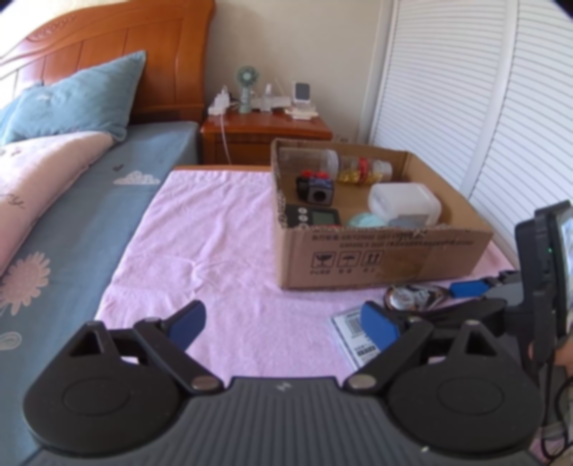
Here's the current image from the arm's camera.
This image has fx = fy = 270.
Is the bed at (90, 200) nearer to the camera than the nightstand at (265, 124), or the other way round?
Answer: The bed
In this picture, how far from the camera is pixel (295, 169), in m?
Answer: Around 0.391 metres
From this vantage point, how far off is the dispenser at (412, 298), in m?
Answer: Around 0.246 metres
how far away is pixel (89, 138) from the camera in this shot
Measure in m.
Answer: Around 0.607 metres
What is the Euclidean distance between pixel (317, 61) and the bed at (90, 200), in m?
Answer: Around 1.122 metres
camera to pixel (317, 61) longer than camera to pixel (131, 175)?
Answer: Yes
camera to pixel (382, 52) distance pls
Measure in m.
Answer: Around 1.009 metres
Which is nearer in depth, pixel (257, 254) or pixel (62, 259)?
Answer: Pixel (257, 254)
